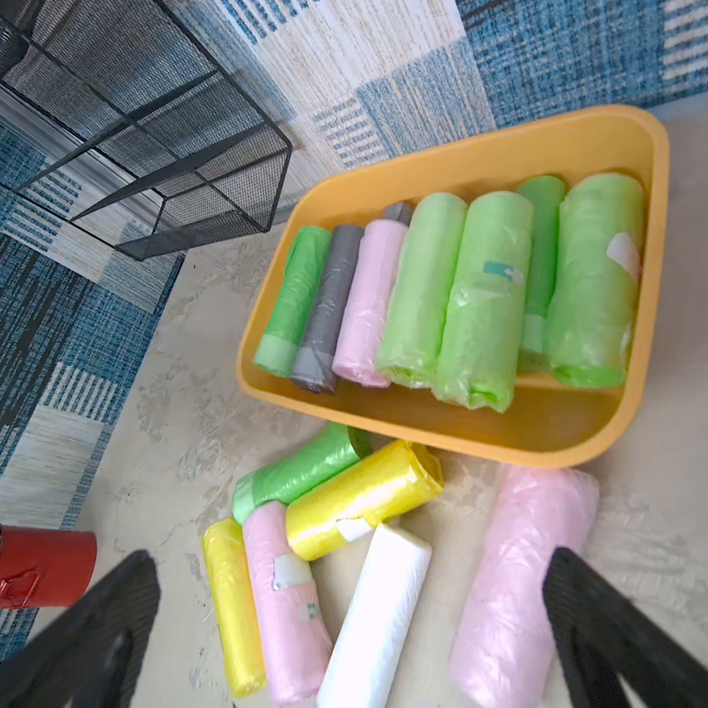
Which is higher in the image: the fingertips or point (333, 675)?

the fingertips

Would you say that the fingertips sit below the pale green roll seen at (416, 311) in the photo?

yes

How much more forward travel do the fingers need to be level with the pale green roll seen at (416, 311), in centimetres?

around 20.7 cm

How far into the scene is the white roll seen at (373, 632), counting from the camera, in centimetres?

around 27.3 cm

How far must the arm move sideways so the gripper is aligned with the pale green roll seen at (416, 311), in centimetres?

4.7 cm right

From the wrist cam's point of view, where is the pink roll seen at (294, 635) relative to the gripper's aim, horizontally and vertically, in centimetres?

4.3 cm left / 22.7 cm down

